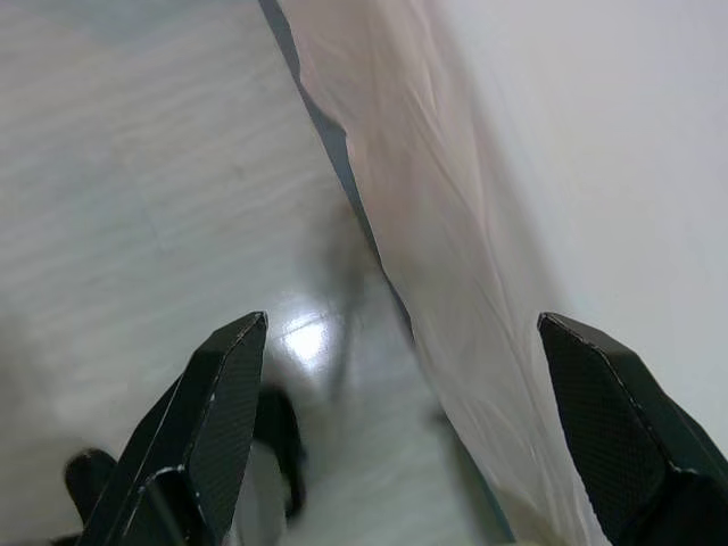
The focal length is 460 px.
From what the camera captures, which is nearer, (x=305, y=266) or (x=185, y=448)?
(x=185, y=448)

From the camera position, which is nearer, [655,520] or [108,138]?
[655,520]

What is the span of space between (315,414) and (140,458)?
591 millimetres

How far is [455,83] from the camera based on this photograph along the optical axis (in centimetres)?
28.5

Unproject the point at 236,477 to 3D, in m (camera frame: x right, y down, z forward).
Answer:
(-0.024, 0.039, 0.085)

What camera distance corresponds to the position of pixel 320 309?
0.650 m

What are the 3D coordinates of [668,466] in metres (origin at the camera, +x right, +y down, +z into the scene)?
(0.044, 0.029, 0.066)

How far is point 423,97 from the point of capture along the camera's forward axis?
0.290 m

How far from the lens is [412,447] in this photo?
0.631 m

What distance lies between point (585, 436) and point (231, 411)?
68 millimetres

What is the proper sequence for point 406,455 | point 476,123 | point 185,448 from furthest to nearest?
point 406,455, point 476,123, point 185,448

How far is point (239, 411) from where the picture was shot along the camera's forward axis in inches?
3.47

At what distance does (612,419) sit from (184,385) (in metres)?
0.074

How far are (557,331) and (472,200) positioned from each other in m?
0.187

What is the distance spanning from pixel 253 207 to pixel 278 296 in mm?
133

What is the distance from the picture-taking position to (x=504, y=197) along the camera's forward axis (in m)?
0.272

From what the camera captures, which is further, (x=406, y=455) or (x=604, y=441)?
(x=406, y=455)

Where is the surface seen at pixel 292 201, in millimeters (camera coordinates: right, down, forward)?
(-103, -91, 665)

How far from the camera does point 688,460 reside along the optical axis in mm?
66

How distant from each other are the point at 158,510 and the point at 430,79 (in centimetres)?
27.7

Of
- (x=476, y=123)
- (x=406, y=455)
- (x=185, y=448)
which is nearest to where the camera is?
(x=185, y=448)

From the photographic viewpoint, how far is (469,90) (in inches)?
11.13

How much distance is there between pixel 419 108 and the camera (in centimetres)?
29.3
